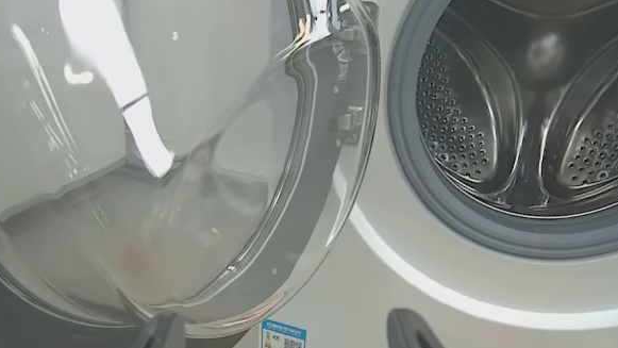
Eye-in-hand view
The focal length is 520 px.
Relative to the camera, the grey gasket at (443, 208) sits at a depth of 615 millimetres.
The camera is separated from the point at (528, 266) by 603 millimetres.
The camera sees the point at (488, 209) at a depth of 606 millimetres.
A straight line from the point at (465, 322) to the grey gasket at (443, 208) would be 149 millimetres long.
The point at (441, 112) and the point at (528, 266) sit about 205 millimetres from each other.
